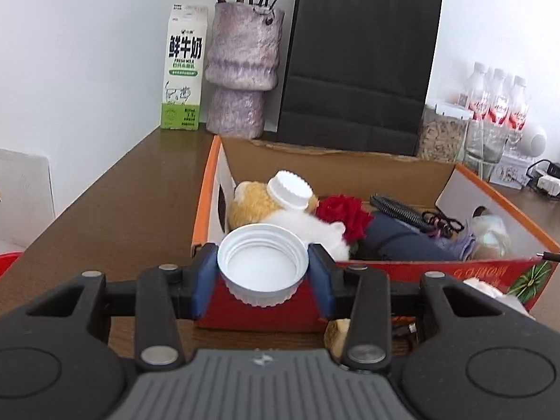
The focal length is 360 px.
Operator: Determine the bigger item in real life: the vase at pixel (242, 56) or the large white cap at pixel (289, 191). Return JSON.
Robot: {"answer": "vase"}
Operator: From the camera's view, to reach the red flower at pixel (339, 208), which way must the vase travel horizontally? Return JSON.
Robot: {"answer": "right"}
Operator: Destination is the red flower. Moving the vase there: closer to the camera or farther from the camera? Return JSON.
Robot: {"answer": "closer"}
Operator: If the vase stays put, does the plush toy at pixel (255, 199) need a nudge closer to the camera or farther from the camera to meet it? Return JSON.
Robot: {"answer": "farther"}
